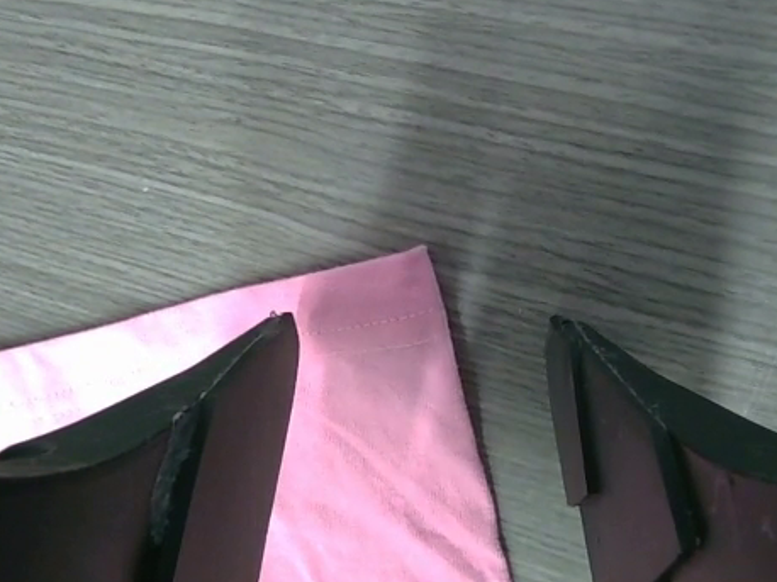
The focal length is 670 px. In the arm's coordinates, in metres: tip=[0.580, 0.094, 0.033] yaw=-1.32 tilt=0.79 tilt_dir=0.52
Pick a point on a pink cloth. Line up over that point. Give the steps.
Pink cloth: pixel (385, 567)
Where the gripper would land: (432, 324)
Gap right in the picture: about -0.013 m
Gap up in the picture: about -0.067 m
Picture right, in the arm's axes = (cos(yaw), sin(yaw)) = (cos(-1.32), sin(-1.32)) = (0.248, -0.969)
Picture up, in the arm's axes = (-sin(yaw), cos(yaw)) = (0.969, 0.248)
Move = gap right * picture right + gap up * picture up = -0.013 * (0.248, -0.969) + (-0.067) * (0.969, 0.248) = (-0.068, -0.004) m
Goal = tip + move = (0.580, 0.094) + (-0.068, -0.004) = (0.512, 0.090) m
Distance to move = sqrt((-0.068)^2 + (-0.004)^2) = 0.068 m
Lined up before moving (within 0.02 m)? 0.068 >= 0.02, so no
